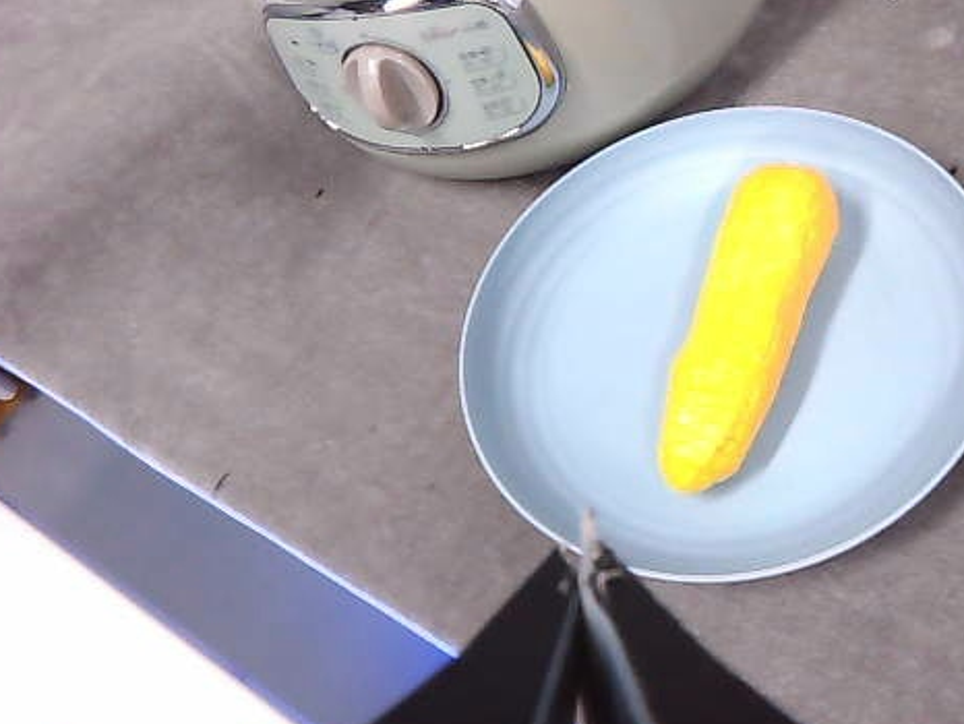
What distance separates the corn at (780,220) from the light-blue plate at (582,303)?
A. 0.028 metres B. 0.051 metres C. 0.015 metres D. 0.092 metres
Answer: D
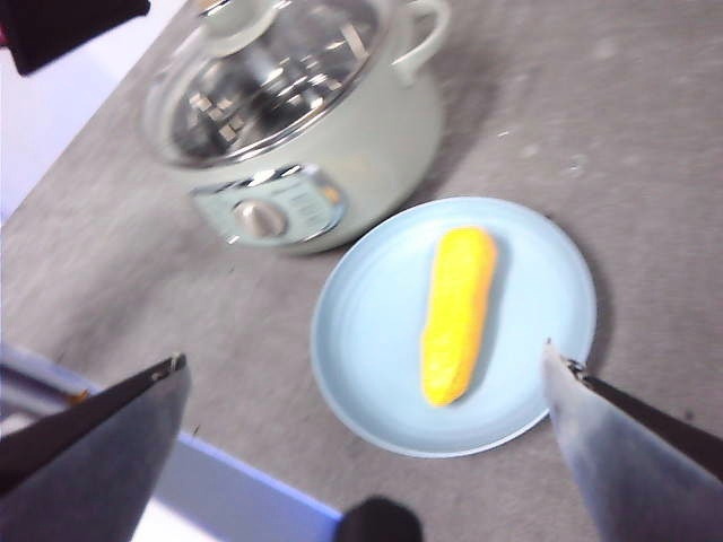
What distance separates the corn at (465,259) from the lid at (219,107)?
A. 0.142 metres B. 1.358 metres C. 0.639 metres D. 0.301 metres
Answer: D
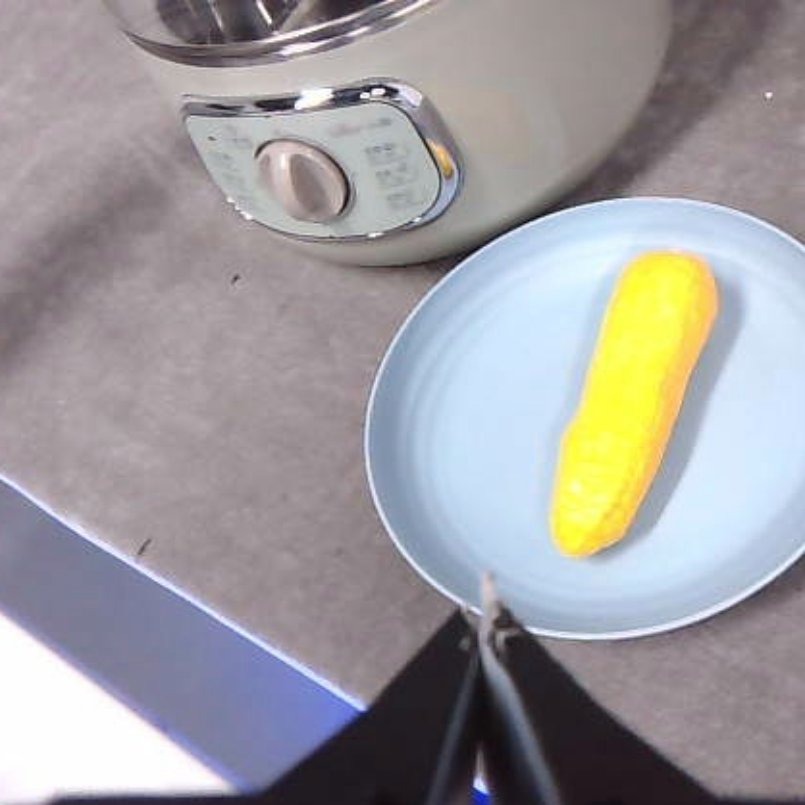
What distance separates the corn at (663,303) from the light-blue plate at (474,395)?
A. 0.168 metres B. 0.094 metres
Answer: B
